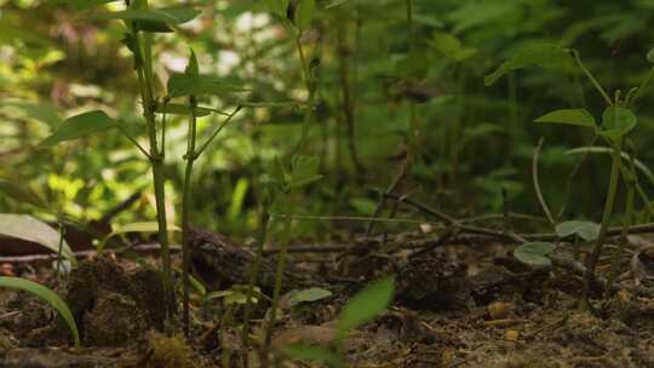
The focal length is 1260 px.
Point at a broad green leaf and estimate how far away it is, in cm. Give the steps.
Position in the image: (153, 15)
Edges: (93, 15), (200, 12)
Apparent size = √((200 - 93)² + (15 - 12)²) = 107 px
Real size ≈ 5.5 cm
Distance = focal length × real size / apparent size = 1260 × 5.5 / 107 = 64.8 cm
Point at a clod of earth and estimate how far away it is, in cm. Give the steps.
Position in the image: (114, 303)
Edges: (67, 294), (164, 311)
Apparent size = √((164 - 67)² + (311 - 294)²) = 98 px
Real size ≈ 6.0 cm
Distance = focal length × real size / apparent size = 1260 × 6.0 / 98 = 77.1 cm
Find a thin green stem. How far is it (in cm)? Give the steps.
Position in the image: (154, 160)
Edges: (135, 29), (171, 315)
Apparent size = √((171 - 135)² + (315 - 29)²) = 288 px
Real size ≈ 16.6 cm
Distance = focal length × real size / apparent size = 1260 × 16.6 / 288 = 72.6 cm
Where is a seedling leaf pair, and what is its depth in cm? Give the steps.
Position in the image: (534, 253)
Edges: (514, 252), (551, 252)
Apparent size = 551 - 514 = 37 px
Real size ≈ 2.3 cm
Distance = focal length × real size / apparent size = 1260 × 2.3 / 37 = 78.3 cm
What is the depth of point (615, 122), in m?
0.713
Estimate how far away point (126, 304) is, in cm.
76.0
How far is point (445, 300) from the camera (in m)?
0.829
